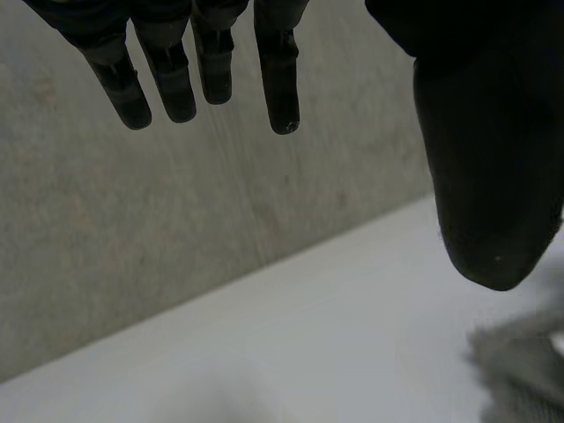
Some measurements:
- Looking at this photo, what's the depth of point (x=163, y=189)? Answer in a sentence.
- From the look of it, point (x=163, y=189) is 0.598 m from the camera.
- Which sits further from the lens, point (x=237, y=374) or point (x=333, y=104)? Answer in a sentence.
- Of point (x=333, y=104) and point (x=237, y=374), the more distant from the viewpoint is point (x=333, y=104).
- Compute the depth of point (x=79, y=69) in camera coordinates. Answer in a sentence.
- The range from the camera to point (x=79, y=69) is 0.537 m.
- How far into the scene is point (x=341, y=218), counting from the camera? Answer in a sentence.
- The camera's distance to point (x=341, y=218) comes out to 0.753 m.
